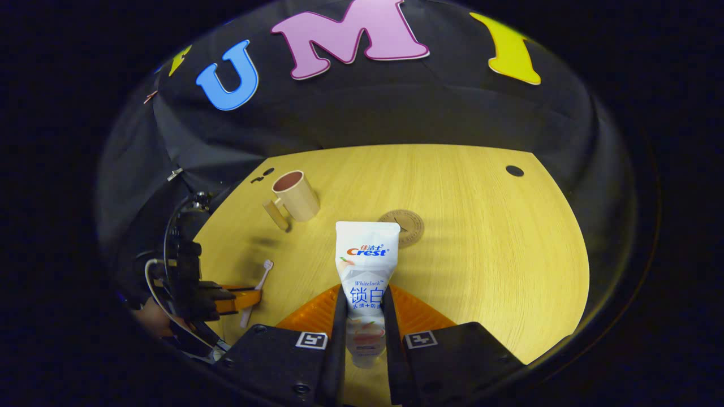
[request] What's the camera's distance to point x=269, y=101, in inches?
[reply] 17.0
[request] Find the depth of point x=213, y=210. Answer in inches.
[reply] 32.1
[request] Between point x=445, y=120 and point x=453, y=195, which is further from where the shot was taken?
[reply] point x=445, y=120
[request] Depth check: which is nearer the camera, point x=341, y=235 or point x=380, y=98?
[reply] point x=341, y=235
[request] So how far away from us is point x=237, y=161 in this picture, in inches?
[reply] 27.6
